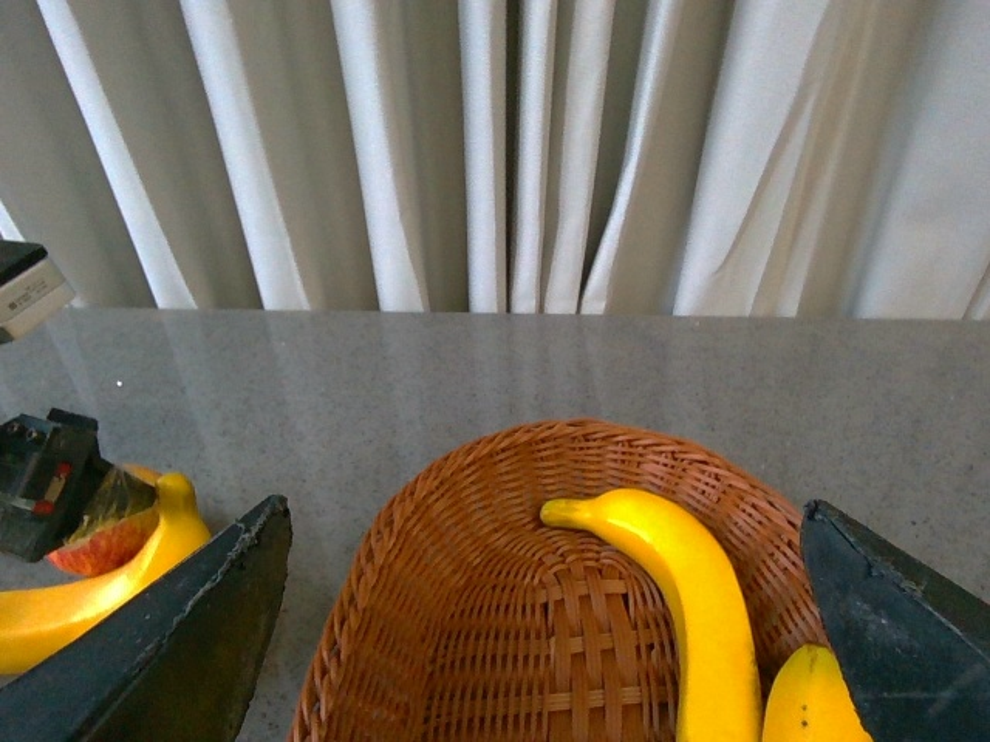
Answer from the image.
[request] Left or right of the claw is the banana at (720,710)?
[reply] Right.
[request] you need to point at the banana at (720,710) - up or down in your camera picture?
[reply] Down.
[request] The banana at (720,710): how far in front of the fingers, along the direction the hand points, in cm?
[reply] 7.4 centimeters.
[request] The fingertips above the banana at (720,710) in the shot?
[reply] Yes.
